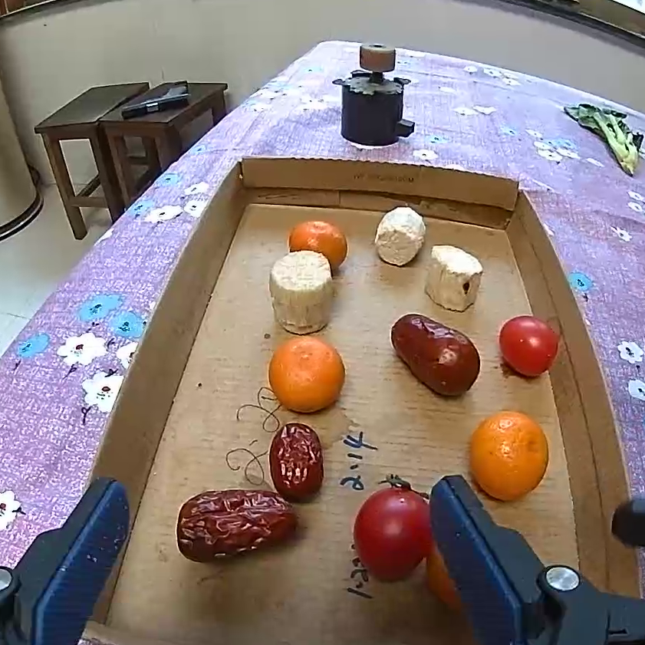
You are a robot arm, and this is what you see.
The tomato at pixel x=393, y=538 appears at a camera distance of 15.1 cm.
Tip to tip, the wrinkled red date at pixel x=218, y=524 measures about 4.2 cm.
